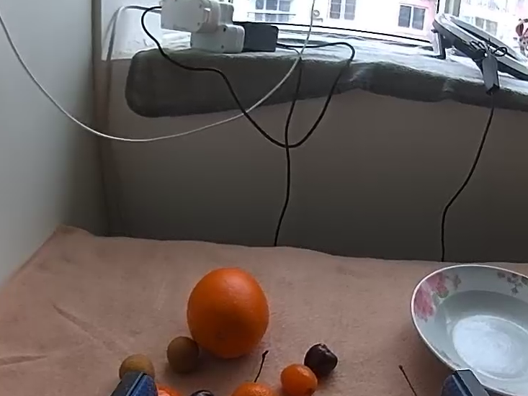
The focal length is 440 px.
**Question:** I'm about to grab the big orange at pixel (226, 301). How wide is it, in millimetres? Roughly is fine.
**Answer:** Around 62 mm

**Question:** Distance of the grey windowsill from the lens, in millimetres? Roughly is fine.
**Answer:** Around 524 mm

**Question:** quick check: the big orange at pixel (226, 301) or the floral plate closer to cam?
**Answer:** The big orange

